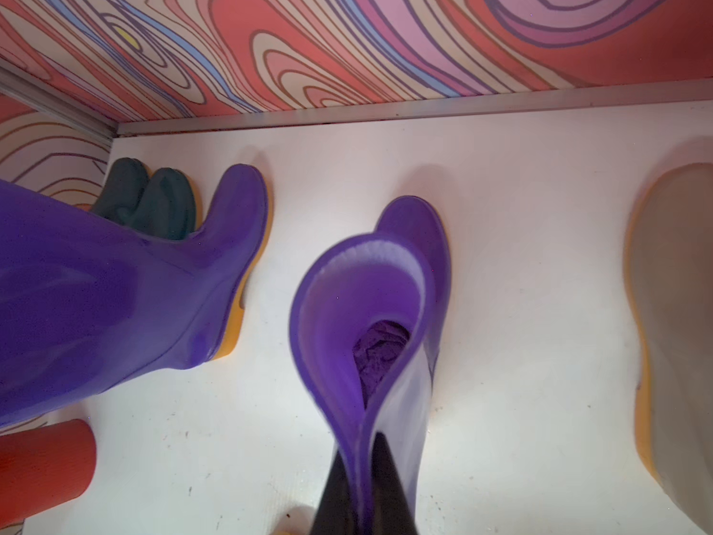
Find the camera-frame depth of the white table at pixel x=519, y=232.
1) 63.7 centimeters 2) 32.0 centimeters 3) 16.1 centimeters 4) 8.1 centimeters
2

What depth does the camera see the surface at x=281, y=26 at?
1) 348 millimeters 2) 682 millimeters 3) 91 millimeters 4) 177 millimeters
1

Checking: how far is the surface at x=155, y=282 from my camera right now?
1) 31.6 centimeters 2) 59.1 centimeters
1

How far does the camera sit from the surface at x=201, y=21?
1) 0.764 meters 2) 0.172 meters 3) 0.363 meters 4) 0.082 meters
3

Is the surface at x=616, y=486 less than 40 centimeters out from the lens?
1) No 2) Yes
2

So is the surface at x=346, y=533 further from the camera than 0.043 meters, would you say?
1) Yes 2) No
1

